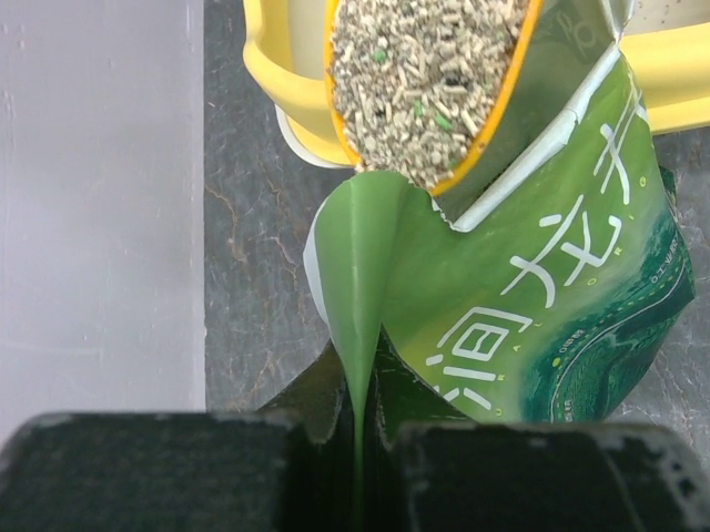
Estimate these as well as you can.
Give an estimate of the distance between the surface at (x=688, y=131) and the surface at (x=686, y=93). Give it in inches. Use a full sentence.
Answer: The segment joining the surface at (x=688, y=131) and the surface at (x=686, y=93) has a length of 4.1 inches.
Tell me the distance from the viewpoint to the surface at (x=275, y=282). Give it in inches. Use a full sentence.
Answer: The estimated depth of the surface at (x=275, y=282) from the camera is 19.2 inches.
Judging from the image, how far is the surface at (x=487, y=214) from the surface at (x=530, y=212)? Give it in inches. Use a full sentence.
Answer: The real-world distance between the surface at (x=487, y=214) and the surface at (x=530, y=212) is approximately 0.7 inches.
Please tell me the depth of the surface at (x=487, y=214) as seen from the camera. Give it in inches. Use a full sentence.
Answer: The estimated depth of the surface at (x=487, y=214) from the camera is 5.3 inches.
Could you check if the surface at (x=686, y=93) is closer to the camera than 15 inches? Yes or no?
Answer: Yes
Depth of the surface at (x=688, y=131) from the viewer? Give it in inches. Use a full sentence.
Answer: Measured from the camera, the surface at (x=688, y=131) is 11.7 inches away.
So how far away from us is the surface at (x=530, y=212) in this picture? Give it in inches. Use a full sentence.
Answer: The z-distance from the camera to the surface at (x=530, y=212) is 5.6 inches.
